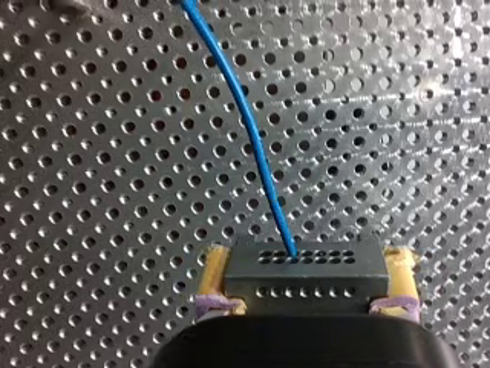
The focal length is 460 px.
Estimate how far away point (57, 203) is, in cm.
31.8
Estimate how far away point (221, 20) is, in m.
0.297
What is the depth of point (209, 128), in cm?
31.2
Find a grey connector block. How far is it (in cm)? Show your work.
Position in the image: (325, 282)
Edge pixels: (225, 275), (388, 275)
Apparent size = 388 - 225 = 163 px
True size ≈ 3.7 cm
Distance = focal length * true size / apparent size = 460 * 3.7 / 163 = 10.4 cm
